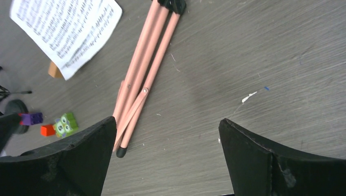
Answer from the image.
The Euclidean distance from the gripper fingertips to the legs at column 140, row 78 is 18.9 centimeters.
